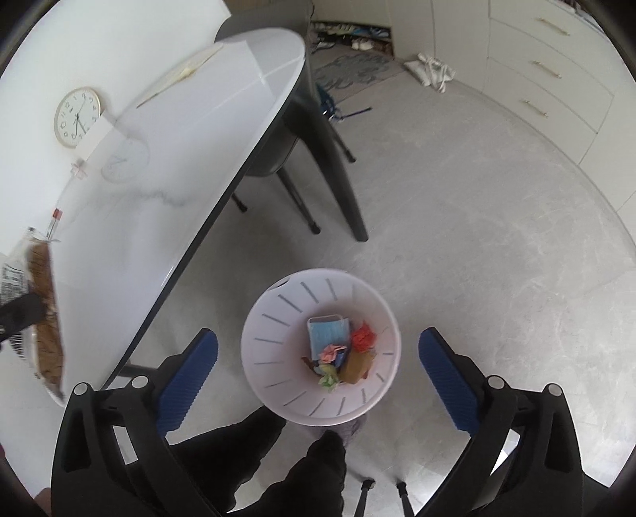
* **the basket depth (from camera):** 0.42 metres.
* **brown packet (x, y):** (357, 366)
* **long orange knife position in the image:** Can't see any long orange knife.
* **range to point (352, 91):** 1.36 metres.
